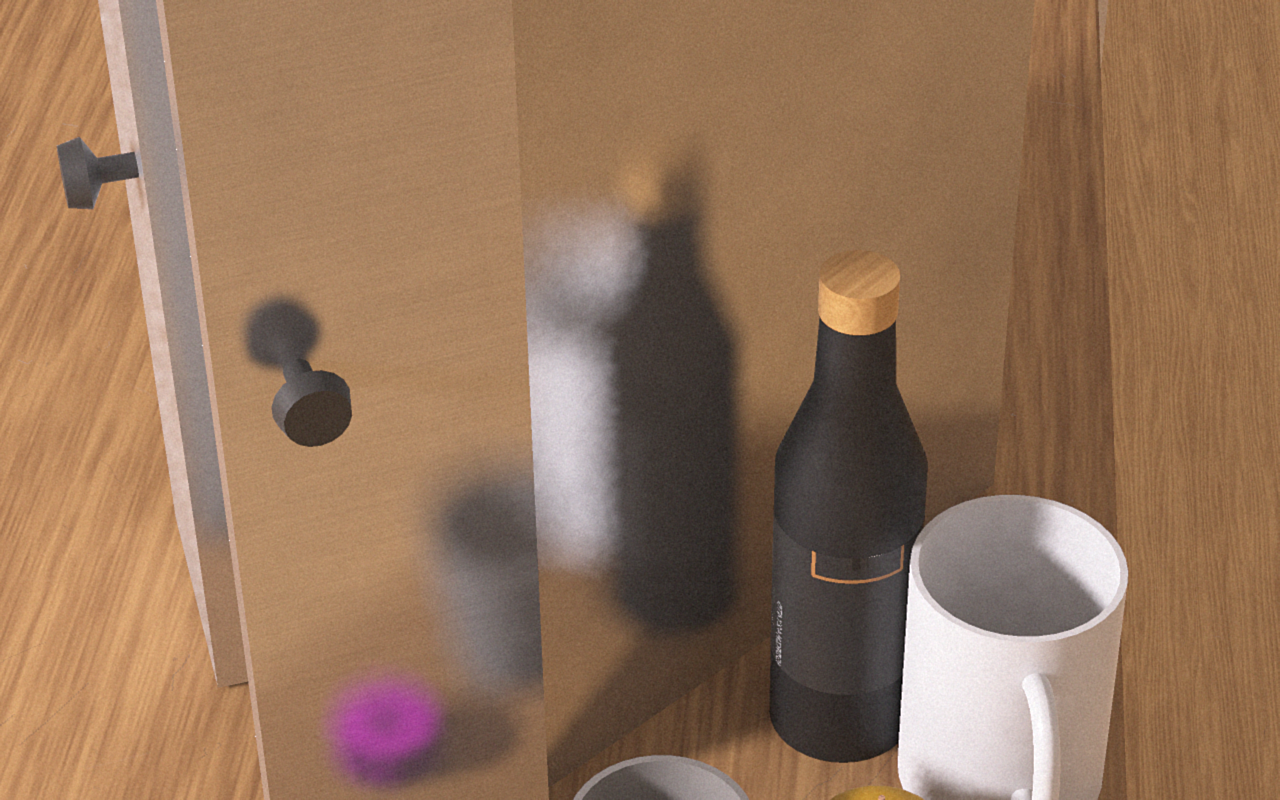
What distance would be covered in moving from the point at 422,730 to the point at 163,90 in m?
0.27

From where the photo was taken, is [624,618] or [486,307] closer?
[486,307]

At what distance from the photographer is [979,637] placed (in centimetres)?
112.5

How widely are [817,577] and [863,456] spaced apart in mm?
61

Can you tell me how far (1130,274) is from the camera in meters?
2.50

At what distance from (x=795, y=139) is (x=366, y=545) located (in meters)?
0.22

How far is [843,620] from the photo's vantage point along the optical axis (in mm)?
1177

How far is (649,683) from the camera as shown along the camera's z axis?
1.24 m

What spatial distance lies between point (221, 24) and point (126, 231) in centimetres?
60.3

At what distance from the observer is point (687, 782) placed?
3.696 ft

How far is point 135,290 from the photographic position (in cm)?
148.2

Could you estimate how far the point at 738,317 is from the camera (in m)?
1.16

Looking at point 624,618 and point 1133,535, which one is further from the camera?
point 1133,535

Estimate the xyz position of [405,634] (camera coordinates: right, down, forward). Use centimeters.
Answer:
(-8.9, 8.9, 112.2)

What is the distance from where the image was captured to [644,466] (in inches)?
45.63

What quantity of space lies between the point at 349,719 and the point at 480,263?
0.694 feet

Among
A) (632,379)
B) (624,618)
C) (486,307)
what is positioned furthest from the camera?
(624,618)

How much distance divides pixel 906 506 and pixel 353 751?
23.4cm

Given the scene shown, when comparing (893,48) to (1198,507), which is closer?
(893,48)

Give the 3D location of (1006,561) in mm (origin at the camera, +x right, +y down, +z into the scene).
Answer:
(149, 65, 1204)

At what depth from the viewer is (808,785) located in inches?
48.00

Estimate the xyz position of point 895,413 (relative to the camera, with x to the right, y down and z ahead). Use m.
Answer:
(0.098, 0.005, 1.135)

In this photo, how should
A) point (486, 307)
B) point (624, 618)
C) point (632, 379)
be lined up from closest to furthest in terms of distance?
point (486, 307) → point (632, 379) → point (624, 618)
